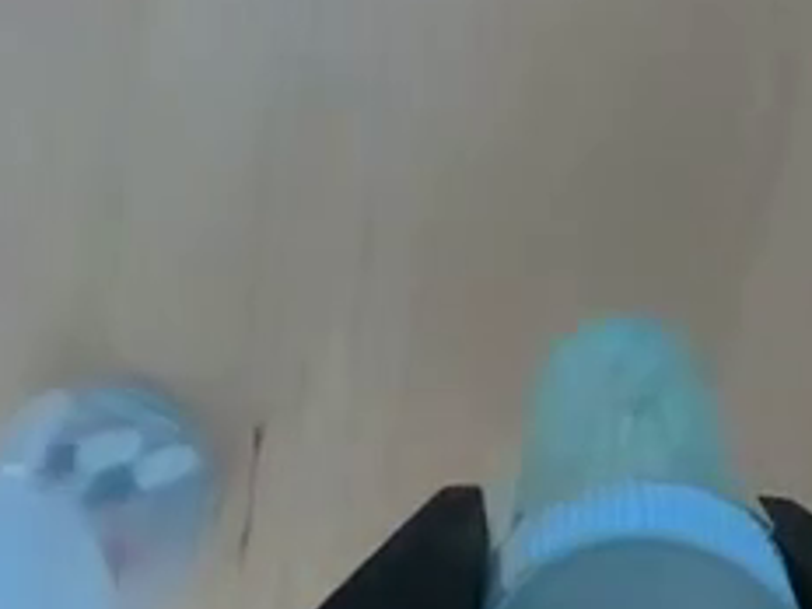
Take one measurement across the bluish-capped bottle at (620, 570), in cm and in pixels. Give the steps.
Real size ≈ 2.1 cm
Endpoints: (495, 570), (785, 570)
Size in pixels = 785 - 495 = 290 px
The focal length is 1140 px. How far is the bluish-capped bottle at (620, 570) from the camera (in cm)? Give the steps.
Distance = focal length · real size / size in pixels = 1140 · 2.1 / 290 = 8.3 cm
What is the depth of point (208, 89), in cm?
16.2
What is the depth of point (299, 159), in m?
0.165
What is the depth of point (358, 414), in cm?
17.4
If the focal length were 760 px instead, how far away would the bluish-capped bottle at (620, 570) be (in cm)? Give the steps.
Distance = focal length · real size / size in pixels = 760 · 2.1 / 290 = 5.5 cm
